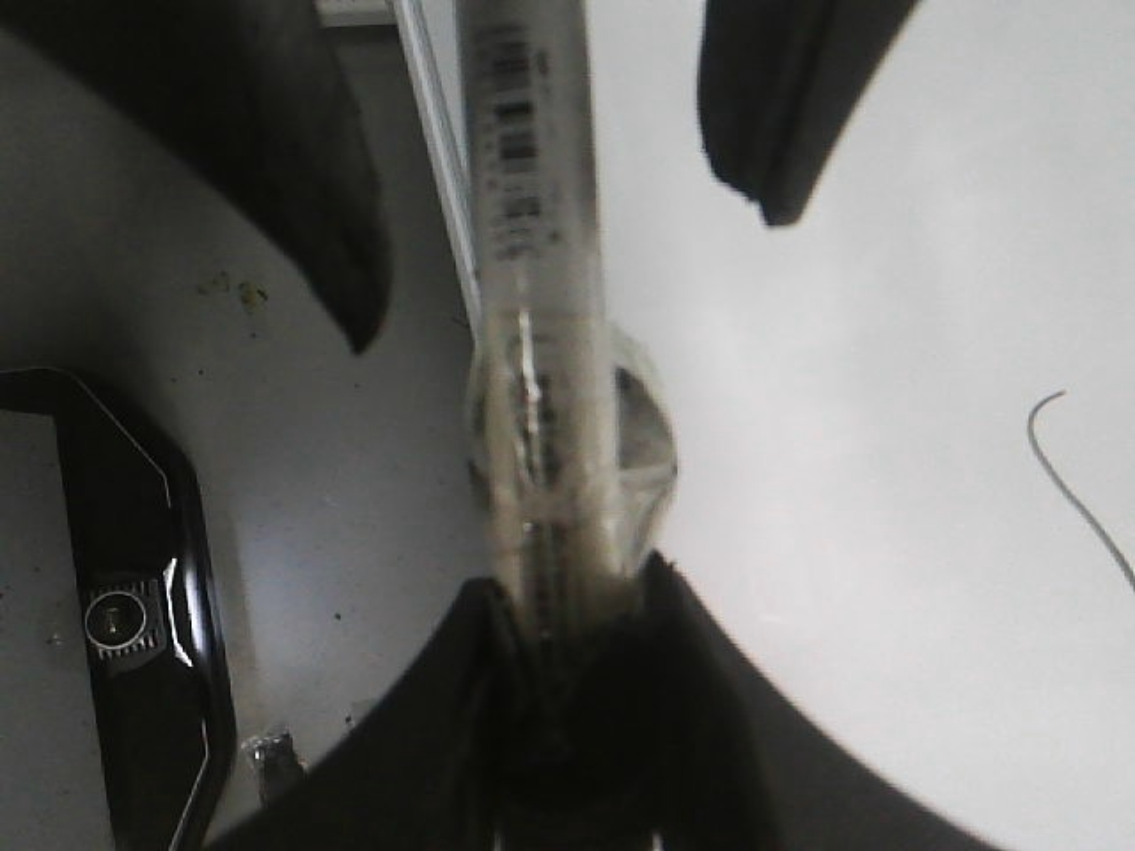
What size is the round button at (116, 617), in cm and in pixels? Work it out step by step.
Real size: about 4.9 cm
Endpoints: (116, 591), (116, 649)
Size in pixels = 649 - 591 = 58 px
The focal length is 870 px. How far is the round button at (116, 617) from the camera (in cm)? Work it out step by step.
Distance from the camera = focal length * real size / size in pixels = 870 * 4.9 / 58 = 73.5 cm
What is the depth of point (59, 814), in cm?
64.9
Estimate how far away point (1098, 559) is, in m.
0.243
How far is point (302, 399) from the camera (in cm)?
101.1
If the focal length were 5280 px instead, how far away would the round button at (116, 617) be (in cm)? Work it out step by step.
Distance from the camera = focal length * real size / size in pixels = 5280 * 4.9 / 58 = 446.1 cm
